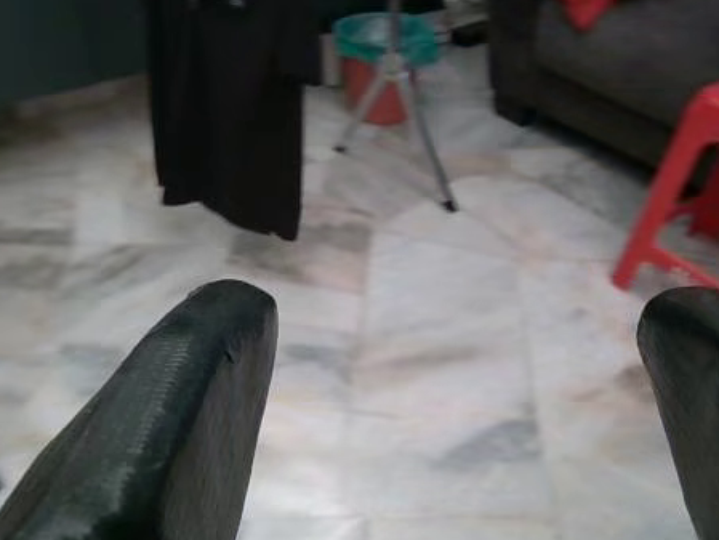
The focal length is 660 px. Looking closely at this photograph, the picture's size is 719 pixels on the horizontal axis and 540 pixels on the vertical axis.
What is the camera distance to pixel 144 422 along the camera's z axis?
64mm

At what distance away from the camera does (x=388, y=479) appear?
98.0cm

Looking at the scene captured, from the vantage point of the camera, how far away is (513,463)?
991 millimetres

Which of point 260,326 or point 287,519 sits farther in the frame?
point 287,519

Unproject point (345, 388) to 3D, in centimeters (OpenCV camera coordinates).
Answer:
(-2.3, 20.4, 112.1)

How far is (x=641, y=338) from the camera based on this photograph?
0.10 metres

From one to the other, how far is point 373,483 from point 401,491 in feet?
0.14

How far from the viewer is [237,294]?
0.10 metres

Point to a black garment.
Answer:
(224, 68)

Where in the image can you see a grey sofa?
[617, 68]

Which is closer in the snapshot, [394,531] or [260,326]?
[260,326]

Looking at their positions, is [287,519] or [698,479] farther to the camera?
[287,519]

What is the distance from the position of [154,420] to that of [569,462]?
1.03 meters

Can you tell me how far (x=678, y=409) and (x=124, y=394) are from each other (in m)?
0.07

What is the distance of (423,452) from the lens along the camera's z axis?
3.325 feet

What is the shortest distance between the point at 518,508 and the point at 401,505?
0.17m

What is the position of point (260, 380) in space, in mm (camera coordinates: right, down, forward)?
(-15, 16, 98)

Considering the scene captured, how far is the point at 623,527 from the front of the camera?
90.6cm

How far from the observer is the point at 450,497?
0.95 metres
